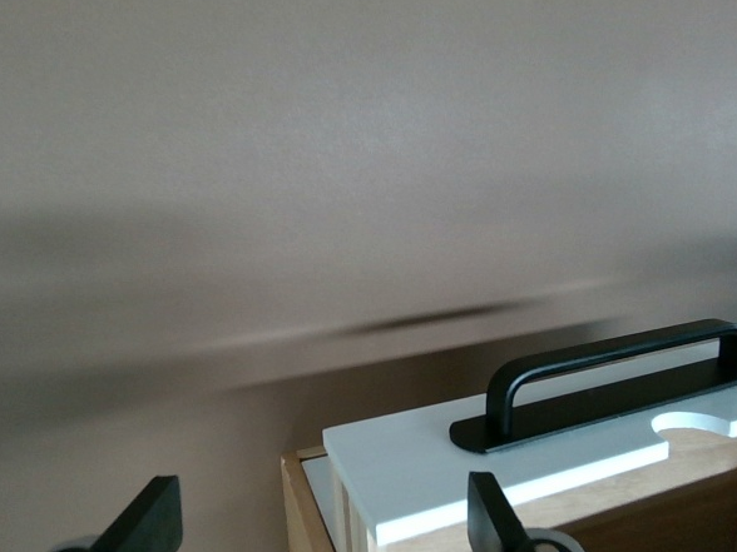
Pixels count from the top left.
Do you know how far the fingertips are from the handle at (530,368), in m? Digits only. 0.124
